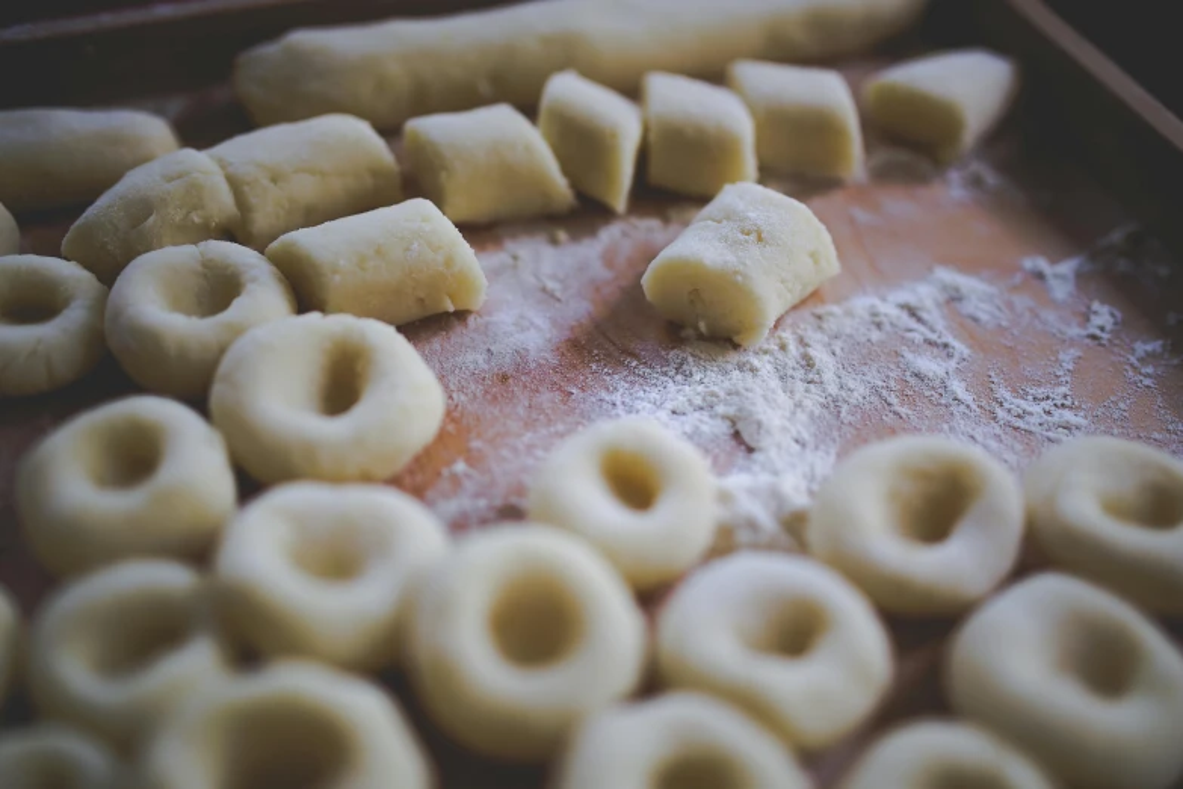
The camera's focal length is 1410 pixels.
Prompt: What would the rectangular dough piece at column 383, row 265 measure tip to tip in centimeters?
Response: Along its longest axis, the rectangular dough piece at column 383, row 265 measures 3.7 centimeters.

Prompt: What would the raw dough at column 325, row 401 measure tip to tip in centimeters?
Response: Along its longest axis, the raw dough at column 325, row 401 measures 3.5 centimeters.

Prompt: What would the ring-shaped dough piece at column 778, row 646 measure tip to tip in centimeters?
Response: Along its longest axis, the ring-shaped dough piece at column 778, row 646 measures 3.2 centimeters.

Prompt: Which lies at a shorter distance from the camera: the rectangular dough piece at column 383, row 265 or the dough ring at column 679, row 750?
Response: The rectangular dough piece at column 383, row 265 and the dough ring at column 679, row 750 differ in depth, and the closer of them is the dough ring.

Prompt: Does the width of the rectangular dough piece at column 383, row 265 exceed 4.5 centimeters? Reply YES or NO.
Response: NO

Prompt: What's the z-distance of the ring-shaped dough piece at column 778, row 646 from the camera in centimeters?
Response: In this image, the depth of the ring-shaped dough piece at column 778, row 646 is roughly 19.5 centimeters.

